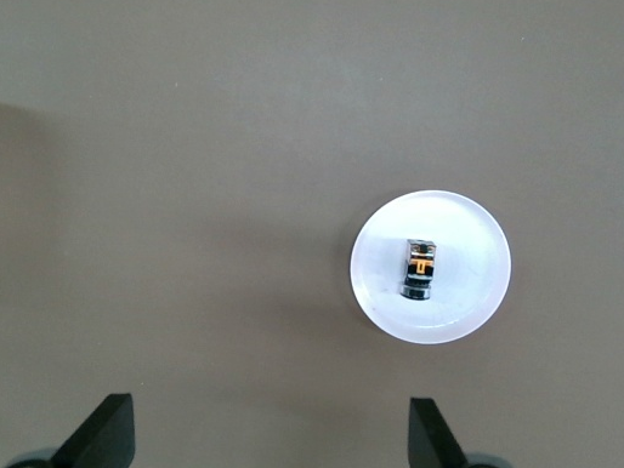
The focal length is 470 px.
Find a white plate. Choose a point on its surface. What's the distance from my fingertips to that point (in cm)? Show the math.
Where the fingertips would meet: at (275, 409), depth ≈ 16.4 cm
White plate: at (471, 275), depth ≈ 56.1 cm
Ahead = object depth − fingertip depth = 56.1 − 16.4 = 39.7 cm
Right of the fingertips ≈ 20.8 cm
Down from the fingertips ≈ -1.5 cm
Distance = √(ahead² + right² + down²) = √(39.7² + 20.8² + (-1.5)²) = 44.8 cm
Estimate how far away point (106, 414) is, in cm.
13.4
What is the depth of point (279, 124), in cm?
55.7
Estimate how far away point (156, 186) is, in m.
0.582
